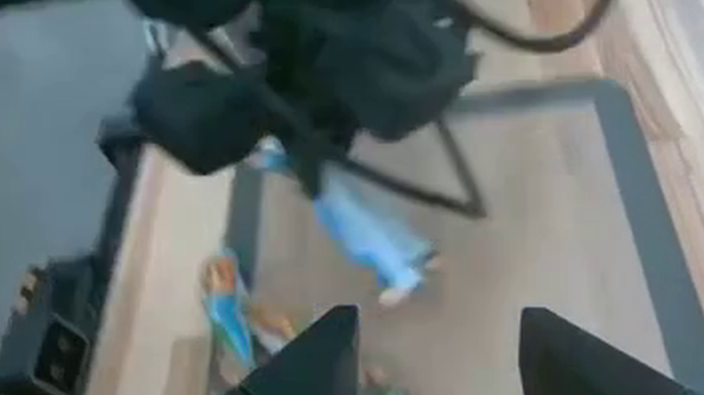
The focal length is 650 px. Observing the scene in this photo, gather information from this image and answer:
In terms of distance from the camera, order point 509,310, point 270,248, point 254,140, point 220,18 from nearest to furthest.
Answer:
point 220,18
point 254,140
point 509,310
point 270,248

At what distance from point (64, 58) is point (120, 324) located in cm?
198.7

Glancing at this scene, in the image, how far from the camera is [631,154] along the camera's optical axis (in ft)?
1.414

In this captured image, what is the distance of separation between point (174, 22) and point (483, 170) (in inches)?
10.58

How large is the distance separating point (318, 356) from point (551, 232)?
351 mm

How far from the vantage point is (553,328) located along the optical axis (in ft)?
0.307

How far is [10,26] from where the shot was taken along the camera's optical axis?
2.369 meters

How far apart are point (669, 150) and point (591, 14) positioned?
0.148m

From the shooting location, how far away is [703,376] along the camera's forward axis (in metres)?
0.337

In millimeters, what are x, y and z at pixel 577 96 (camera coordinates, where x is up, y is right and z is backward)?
(74, 166, -471)

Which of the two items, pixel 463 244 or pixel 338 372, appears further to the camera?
pixel 463 244

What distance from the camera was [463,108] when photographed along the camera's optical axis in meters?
0.489

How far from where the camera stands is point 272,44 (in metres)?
0.301

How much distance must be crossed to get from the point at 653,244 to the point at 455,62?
0.190 meters

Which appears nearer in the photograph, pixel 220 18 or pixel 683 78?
pixel 220 18

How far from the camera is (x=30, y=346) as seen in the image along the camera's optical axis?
0.380 m

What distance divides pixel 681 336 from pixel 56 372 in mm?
364

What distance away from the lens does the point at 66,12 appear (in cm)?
234.5

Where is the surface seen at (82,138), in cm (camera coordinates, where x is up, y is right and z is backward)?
(16.9, -78.0, -192.2)

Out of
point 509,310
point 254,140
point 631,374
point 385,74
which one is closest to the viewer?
point 631,374

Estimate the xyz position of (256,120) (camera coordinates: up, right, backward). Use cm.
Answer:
(3.6, -4.4, -30.7)

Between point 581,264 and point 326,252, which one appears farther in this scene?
point 326,252

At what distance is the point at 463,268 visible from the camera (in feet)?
1.339
